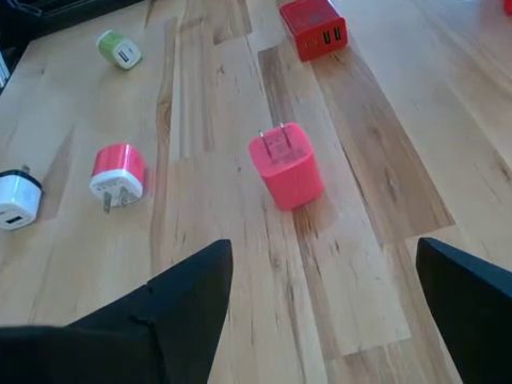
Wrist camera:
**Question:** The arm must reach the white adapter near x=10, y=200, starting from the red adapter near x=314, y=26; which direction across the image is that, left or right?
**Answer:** left

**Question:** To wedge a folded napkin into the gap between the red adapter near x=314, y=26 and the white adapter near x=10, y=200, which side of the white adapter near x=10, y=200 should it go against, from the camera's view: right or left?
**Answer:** right

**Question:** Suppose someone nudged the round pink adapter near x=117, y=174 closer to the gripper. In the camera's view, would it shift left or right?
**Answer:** right

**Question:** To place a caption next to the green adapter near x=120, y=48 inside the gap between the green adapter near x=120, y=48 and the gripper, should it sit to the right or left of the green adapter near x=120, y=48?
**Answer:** right

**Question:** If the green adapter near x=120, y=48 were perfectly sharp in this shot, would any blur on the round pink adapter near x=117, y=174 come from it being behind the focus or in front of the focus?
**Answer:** in front of the focus

